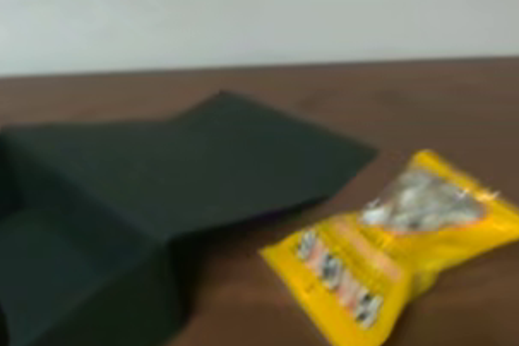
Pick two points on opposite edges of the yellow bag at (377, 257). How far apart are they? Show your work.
Physical span: about 14.1 cm
Edges: (307, 309), (479, 184)
Span in the image = sqrt((479 - 307)^2 + (309 - 184)^2) = 213 px
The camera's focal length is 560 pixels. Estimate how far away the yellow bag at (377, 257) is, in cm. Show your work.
Distance from the camera = focal length * physical span / span in the image = 560 * 14.1 / 213 = 37.1 cm
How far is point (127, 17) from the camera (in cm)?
62.9
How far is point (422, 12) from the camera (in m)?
0.604
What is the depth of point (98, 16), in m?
0.630
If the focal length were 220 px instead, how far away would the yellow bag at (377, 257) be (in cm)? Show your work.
Distance from the camera = focal length * physical span / span in the image = 220 * 14.1 / 213 = 14.6 cm
